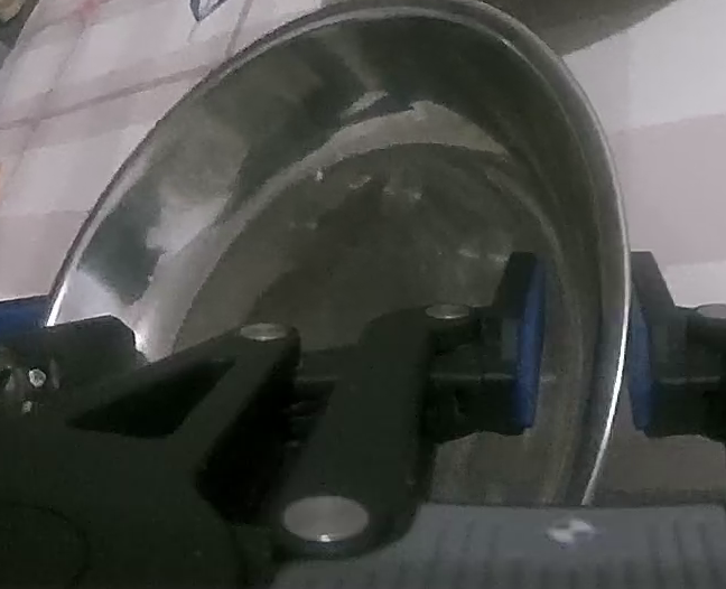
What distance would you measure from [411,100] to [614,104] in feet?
0.169

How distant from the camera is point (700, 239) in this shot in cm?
17.3

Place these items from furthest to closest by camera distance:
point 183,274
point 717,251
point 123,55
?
point 123,55 → point 183,274 → point 717,251

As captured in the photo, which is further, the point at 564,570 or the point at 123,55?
the point at 123,55

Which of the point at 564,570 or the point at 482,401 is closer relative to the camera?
the point at 564,570

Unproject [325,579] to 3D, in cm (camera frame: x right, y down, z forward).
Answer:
(-0.4, 2.1, 5.8)

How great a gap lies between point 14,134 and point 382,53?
302 mm

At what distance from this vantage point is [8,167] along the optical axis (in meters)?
0.411

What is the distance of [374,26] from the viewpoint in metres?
0.194

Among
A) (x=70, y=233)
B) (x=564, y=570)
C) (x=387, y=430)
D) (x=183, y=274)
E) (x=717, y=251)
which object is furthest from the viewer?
(x=70, y=233)

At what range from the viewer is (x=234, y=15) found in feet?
1.095

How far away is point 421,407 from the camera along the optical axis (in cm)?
8.5

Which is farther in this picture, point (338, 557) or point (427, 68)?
point (427, 68)

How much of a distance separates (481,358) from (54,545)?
5.5 cm

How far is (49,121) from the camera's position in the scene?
40.4 centimetres

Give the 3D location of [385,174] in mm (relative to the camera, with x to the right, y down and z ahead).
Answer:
(6, -30, 209)

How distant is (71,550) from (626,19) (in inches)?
7.82

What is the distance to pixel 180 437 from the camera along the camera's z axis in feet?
0.249

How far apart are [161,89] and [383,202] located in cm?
17.5

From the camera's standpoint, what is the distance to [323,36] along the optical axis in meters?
0.205

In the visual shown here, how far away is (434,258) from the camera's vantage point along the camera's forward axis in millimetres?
192

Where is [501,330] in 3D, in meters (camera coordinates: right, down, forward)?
(0.017, 0.005, 0.104)

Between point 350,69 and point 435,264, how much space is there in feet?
0.183
